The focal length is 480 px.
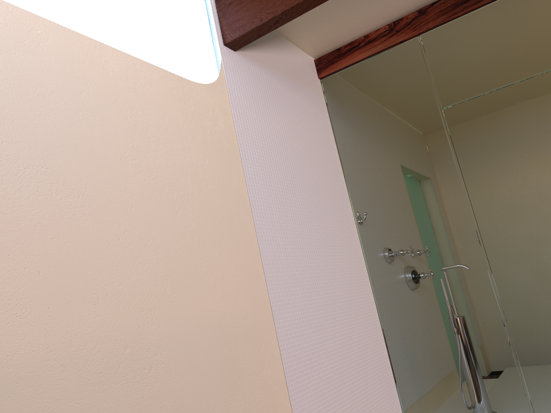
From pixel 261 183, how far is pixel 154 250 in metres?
0.77

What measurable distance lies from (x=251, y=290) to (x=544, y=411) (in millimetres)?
1634

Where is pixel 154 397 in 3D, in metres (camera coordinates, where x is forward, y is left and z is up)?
(1.39, 0.35, -0.50)

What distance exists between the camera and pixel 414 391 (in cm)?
271

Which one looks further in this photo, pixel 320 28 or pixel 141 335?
pixel 320 28

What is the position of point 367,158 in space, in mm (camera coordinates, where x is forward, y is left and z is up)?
(2924, -563, 412)

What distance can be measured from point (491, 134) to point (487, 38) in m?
0.54

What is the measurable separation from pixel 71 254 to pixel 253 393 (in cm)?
85

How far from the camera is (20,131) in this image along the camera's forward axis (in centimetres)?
127

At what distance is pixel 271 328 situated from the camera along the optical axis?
1936 millimetres

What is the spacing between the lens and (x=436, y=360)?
2640 millimetres

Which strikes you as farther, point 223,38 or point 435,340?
point 435,340

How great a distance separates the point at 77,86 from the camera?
1476mm

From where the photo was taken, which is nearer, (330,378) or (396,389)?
(330,378)

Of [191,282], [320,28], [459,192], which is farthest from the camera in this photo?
[320,28]

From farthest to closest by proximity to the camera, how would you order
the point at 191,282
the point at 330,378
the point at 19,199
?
the point at 330,378, the point at 191,282, the point at 19,199

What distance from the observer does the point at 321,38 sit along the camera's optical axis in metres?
2.97

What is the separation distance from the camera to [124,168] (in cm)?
153

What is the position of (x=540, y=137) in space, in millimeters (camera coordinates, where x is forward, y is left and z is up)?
(2409, -1339, 443)

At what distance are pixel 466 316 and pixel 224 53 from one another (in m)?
1.84

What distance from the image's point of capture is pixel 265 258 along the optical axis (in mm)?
2026

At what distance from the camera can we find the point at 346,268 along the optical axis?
2.66 m

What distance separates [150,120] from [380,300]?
175 centimetres
